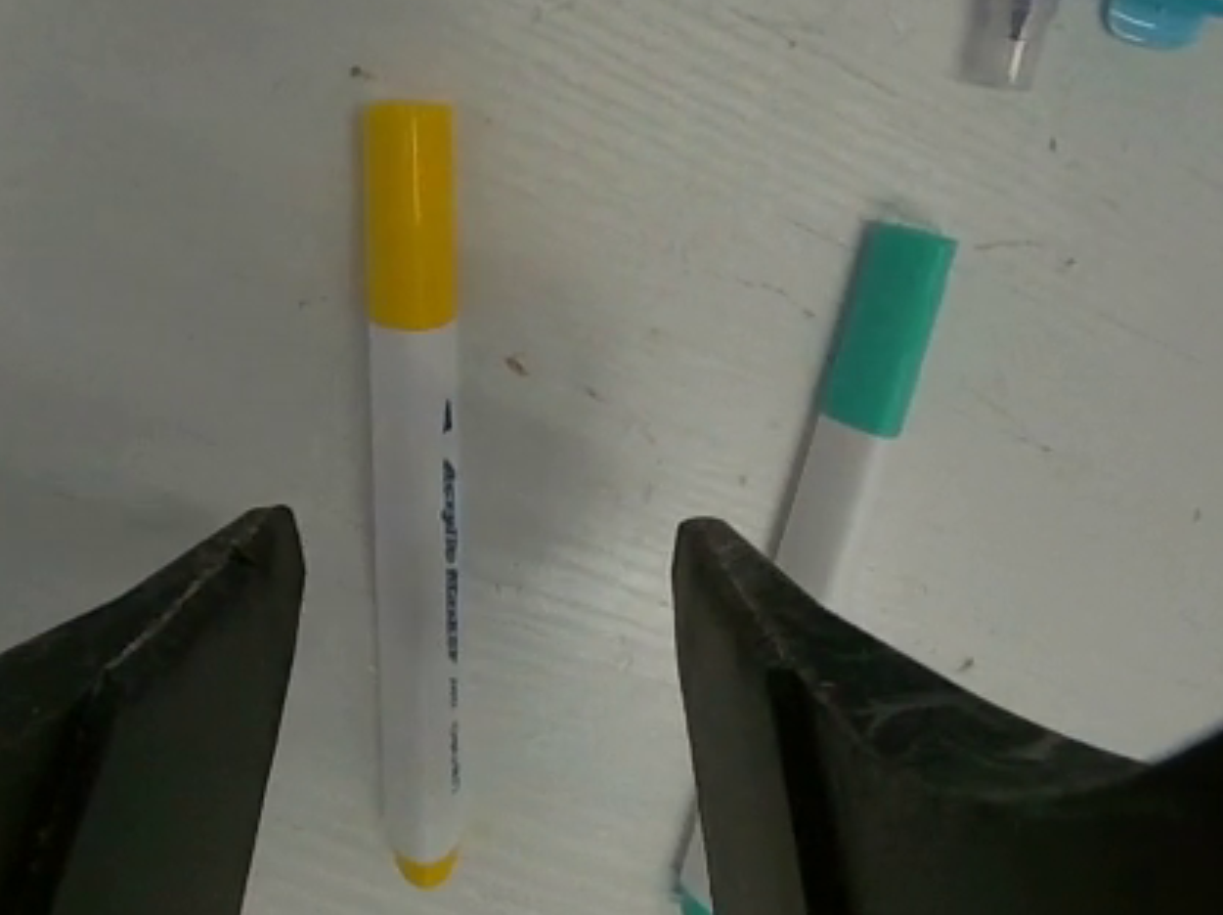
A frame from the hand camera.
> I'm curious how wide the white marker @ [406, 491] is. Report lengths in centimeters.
Approx. 1.3 cm.
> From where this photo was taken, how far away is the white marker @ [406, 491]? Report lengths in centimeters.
Approx. 17.2 cm.
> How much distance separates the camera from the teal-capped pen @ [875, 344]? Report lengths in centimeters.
Approx. 17.0 cm.
